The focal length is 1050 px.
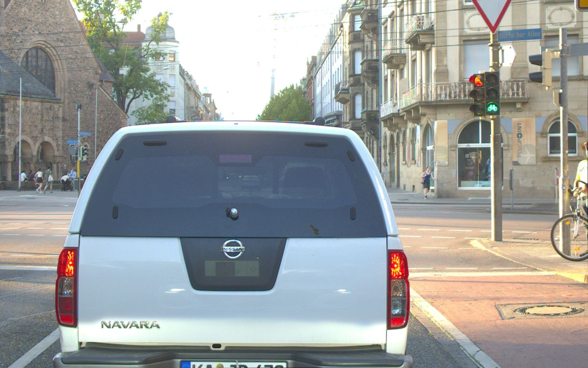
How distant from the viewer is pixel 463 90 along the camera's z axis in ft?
166

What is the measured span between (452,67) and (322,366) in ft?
155

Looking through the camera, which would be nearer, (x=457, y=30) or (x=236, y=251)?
(x=236, y=251)

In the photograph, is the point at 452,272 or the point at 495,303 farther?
the point at 452,272

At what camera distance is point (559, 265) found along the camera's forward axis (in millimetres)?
14869

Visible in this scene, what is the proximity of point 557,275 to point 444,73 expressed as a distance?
38.7m

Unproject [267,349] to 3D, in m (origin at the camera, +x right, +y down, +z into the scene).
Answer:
(-0.12, 0.81, 5.04)

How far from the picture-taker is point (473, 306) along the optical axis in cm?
1121

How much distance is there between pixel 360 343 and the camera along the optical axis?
503 centimetres

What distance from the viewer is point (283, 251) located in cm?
506

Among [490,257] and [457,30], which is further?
[457,30]

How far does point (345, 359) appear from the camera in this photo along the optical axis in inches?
199

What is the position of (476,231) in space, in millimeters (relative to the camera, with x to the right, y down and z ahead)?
(4001, 1098, 22813)

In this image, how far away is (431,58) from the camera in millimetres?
56342

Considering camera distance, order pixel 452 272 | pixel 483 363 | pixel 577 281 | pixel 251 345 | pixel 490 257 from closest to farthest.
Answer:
pixel 251 345 → pixel 483 363 → pixel 577 281 → pixel 452 272 → pixel 490 257

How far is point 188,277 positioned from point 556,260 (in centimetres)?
1157

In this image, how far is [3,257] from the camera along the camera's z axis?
1714 centimetres

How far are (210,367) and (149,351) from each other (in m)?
0.31

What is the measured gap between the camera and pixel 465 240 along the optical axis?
67.0 ft

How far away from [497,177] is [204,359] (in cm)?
4692

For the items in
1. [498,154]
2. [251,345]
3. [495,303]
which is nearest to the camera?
[251,345]

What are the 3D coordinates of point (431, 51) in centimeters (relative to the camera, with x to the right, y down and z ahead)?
(748, -686, 5620)

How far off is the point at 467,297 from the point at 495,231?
438 inches
